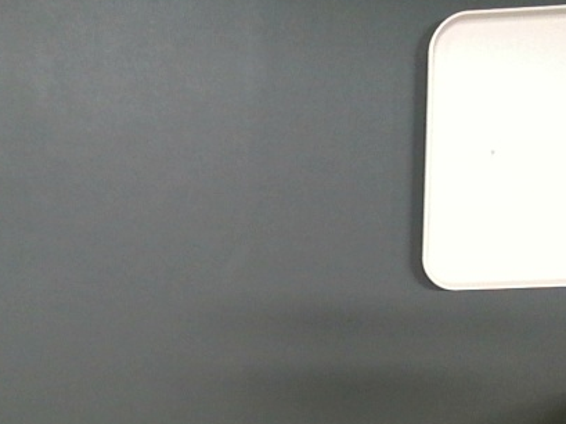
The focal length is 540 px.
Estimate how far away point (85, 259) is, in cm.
56.8
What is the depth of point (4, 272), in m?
0.575
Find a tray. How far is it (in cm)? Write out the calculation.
Pixel: (536, 176)
Endpoints: (533, 7), (533, 286)
Size in pixels = 286 − 7 = 279 px
Real size ≈ 26.7 cm
Depth = focal length × real size ÷ size in pixels = 540 × 26.7 ÷ 279 = 51.7 cm
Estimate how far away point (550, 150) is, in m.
0.522
